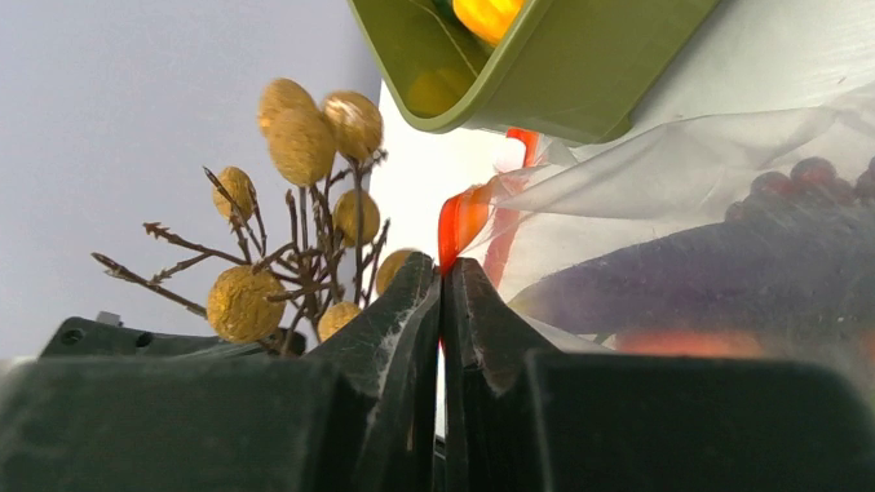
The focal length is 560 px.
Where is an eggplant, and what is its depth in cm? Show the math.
Position in the image: (831, 271)
Edge pixels: (746, 219), (750, 330)
Apparent size = √((750 − 746)² + (330 − 219)²) = 111 px
True size ≈ 6.7 cm
Depth = focal length × true size ÷ apparent size = 560 × 6.7 ÷ 111 = 33.8 cm
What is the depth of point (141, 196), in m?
0.741
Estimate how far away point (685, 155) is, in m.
0.354
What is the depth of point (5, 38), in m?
0.665
